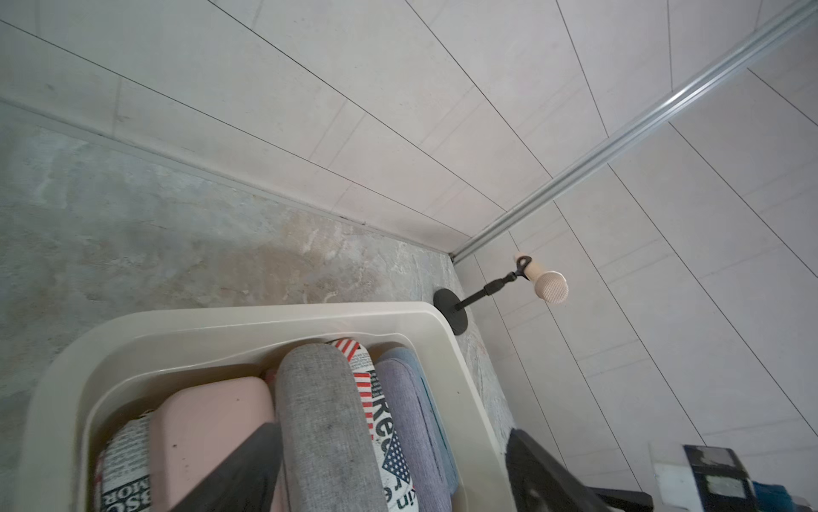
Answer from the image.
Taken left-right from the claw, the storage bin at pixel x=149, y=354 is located 13.4 cm to the left.
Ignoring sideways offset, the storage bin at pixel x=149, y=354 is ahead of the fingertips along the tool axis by 5.5 cm.
